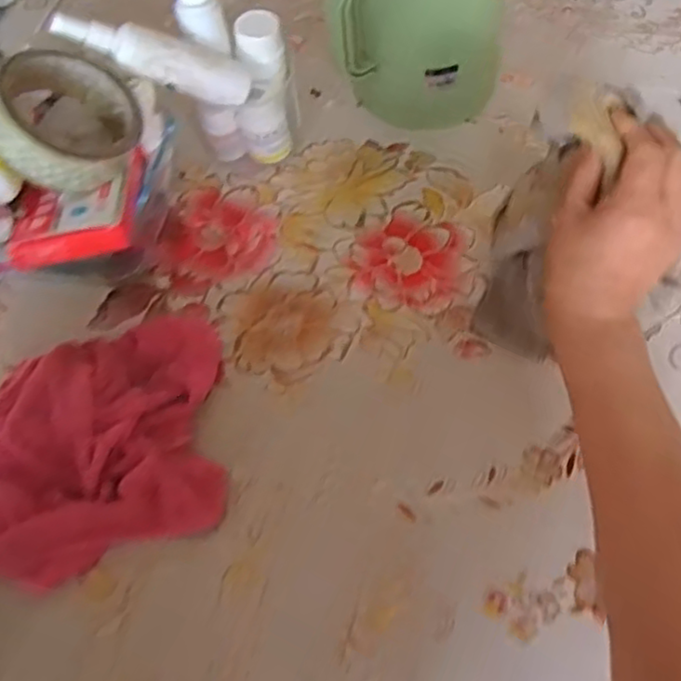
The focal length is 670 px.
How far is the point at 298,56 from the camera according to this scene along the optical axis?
0.646 meters

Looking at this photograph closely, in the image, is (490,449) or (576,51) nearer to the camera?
(490,449)

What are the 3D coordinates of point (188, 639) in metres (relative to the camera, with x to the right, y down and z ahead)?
(-0.081, 0.160, 0.424)

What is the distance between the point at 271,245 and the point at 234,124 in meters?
0.109

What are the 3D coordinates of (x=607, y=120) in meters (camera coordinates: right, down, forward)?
(0.159, -0.131, 0.372)

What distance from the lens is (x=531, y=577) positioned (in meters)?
0.420

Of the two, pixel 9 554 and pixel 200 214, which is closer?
pixel 9 554

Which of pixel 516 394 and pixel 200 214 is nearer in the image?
pixel 516 394

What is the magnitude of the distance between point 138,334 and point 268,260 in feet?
0.358

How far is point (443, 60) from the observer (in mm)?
541

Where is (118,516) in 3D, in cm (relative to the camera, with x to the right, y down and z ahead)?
(-12.6, 9.7, 43.3)

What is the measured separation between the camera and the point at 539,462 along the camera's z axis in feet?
1.461

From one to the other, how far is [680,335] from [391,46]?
0.322m

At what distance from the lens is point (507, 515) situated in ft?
1.424

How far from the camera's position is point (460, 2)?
0.497 m

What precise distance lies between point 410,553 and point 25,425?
0.243 metres

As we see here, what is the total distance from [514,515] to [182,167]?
0.387 meters

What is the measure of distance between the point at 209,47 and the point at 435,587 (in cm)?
41.2

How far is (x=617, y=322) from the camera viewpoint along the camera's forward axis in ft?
1.213

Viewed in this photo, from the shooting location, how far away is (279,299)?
51.6 cm

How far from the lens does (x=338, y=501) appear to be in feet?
1.467
